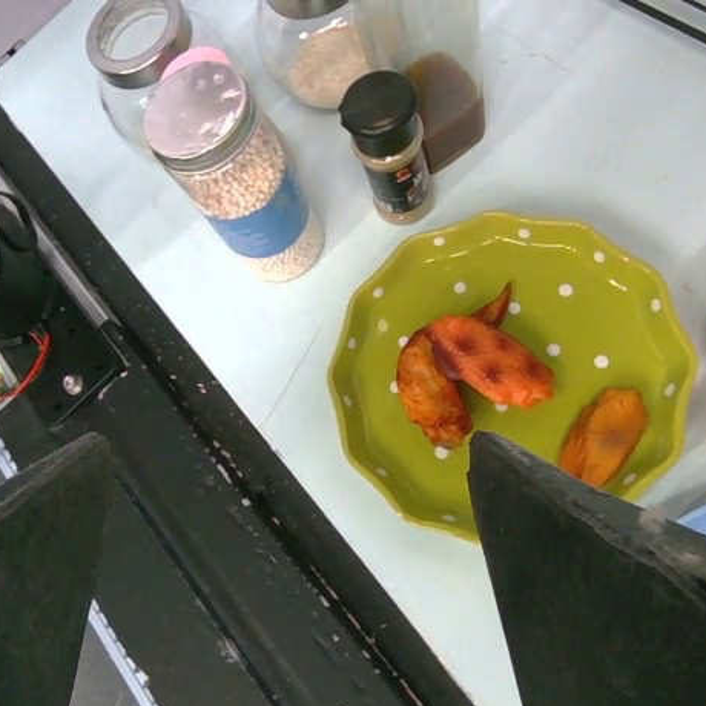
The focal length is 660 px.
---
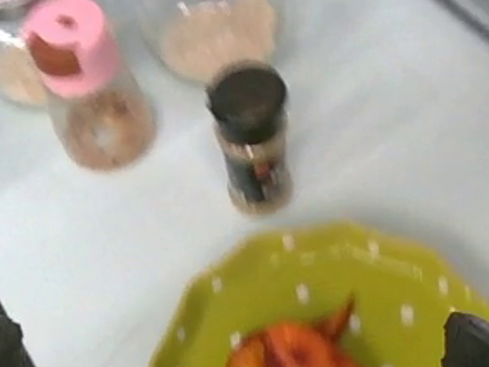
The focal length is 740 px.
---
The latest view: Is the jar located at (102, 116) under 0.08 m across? yes
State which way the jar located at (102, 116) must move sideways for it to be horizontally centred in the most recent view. right
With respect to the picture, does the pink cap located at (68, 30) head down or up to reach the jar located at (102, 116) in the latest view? down
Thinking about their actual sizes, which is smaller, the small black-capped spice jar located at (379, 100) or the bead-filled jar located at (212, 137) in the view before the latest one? the small black-capped spice jar
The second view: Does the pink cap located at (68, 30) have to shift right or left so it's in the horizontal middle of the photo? right
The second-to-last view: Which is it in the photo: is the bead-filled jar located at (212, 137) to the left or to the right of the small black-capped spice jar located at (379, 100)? left
